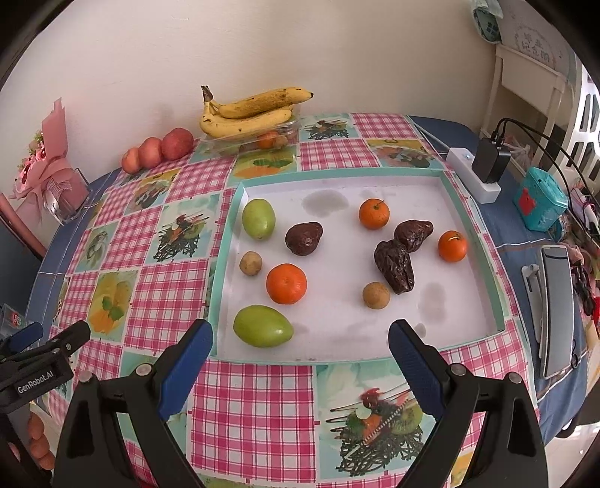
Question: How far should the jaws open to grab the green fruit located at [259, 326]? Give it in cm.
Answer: 3.7 centimeters

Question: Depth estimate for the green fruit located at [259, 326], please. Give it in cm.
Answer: 19.0 centimeters

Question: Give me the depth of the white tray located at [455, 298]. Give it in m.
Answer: 0.205 meters

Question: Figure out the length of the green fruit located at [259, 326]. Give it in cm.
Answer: 5.3 centimeters

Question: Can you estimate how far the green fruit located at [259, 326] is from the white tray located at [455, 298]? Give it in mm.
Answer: 204 millimeters

